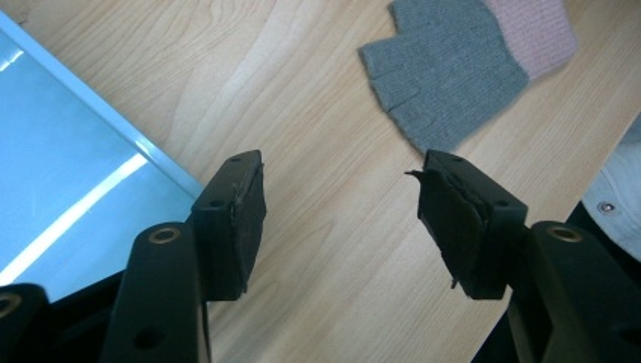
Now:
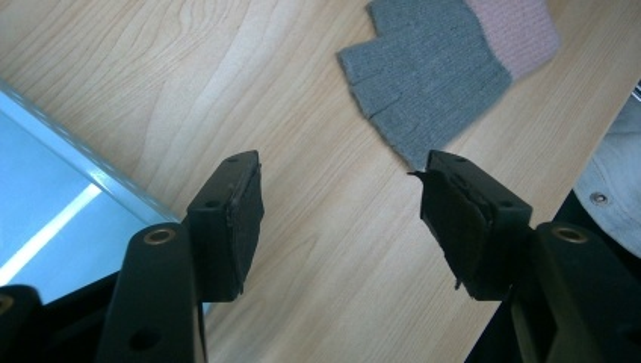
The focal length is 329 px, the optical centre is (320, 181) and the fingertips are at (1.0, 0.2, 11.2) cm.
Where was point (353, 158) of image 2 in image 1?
[370, 149]
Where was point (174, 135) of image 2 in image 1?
[200, 119]
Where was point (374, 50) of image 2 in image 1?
[394, 47]
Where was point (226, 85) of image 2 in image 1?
[251, 74]
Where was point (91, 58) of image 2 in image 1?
[126, 43]
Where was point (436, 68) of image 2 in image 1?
[454, 66]
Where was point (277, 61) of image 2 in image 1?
[301, 53]
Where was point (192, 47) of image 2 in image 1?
[221, 37]
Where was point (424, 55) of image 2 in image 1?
[443, 53]
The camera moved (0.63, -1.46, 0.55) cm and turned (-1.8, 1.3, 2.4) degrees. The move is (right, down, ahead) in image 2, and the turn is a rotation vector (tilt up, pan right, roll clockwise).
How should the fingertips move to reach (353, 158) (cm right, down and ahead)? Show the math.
Same point in image 1: (370, 149)
Lens distortion: small
Without the rotation = (370, 149) rotated by (1.8, -1.3, -2.4) degrees = (361, 137)
Parallax in y = 137 - 158 = -21 px
Pixels from centre = 137 - 181 = -44 px
Depth = (focal length * move down - pixels from centre * move ahead) / parallax = (329 * (-1.46) - (-44) * 0.55) / (-21) = (-480.34 - (-24.2)) / (-21) = -456.14 / (-21) = 21.7 cm
Right of the camera = (x - centre x) * depth / focal length = (353 - 320) * 21.7 / 329 = 2.2 cm
Down from the camera = (y - centre y) * depth / focal length = (158 - 181) * 21.7 / 329 = -1.5 cm
From the fingertips = (right, down, depth) - fingertips = (2.2, -1.5, 21.7) - (1.0, 0.2, 11.2) = (1.2, -1.7, 10.5) cm
Would the fingertips close on that exact spot? no
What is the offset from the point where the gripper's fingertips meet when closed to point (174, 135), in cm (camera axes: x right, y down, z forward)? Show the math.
Same point in image 1: (200, 119)
Lens distortion: small
Without the rotation = (200, 119) rotated by (1.8, -1.3, -2.4) degrees = (188, 113)
Parallax in y = 113 - 135 = -22 px
Pixels from centre = 113 - 181 = -68 px
Depth = (focal length * move down - pixels from centre * move ahead) / parallax = (329 * (-1.46) - (-68) * 0.55) / (-22) = (-480.34 - (-37.4)) / (-22) = -442.94 / (-22) = 20.1 cm
Right of the camera = (x - centre x) * depth / focal length = (174 - 320) * 20.1 / 329 = -8.9 cm
Down from the camera = (y - centre y) * depth / focal length = (135 - 181) * 20.1 / 329 = -2.8 cm
From the fingertips = (right, down, depth) - fingertips = (-8.9, -2.8, 20.1) - (1.0, 0.2, 11.2) = (-9.9, -3.0, 8.9) cm
Would the fingertips close on that exact spot? no
